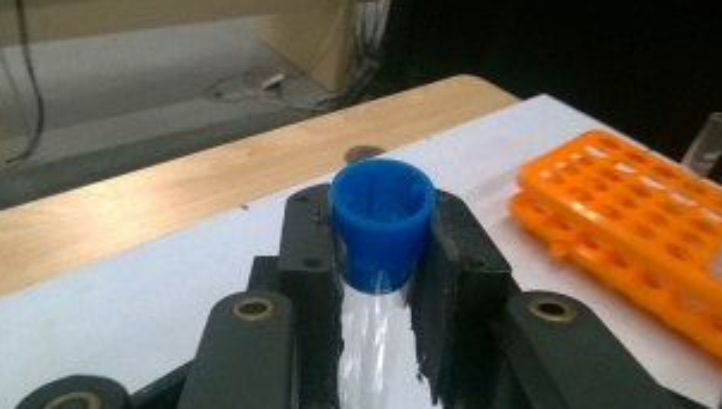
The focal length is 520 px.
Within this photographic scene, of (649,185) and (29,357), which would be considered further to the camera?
(649,185)

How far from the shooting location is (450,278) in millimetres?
81

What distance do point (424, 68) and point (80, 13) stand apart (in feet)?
3.056

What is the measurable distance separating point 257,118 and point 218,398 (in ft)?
5.738

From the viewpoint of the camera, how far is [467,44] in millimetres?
1408

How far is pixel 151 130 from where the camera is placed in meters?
1.594

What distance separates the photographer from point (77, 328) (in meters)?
0.269

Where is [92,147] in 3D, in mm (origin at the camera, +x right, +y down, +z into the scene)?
(-801, -171, 1486)

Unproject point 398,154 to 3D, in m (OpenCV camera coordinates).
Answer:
(0.031, -0.044, 0.461)

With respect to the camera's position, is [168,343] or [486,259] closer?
[486,259]

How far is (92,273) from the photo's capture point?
11.80 inches

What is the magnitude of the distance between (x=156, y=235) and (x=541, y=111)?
0.417 m

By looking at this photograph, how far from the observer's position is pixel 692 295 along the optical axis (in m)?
0.320

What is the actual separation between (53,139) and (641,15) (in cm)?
152.8

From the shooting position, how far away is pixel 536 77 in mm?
1280

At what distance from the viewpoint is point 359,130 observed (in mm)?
521

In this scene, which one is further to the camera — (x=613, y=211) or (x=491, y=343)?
(x=613, y=211)

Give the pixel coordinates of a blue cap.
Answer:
[383, 223]
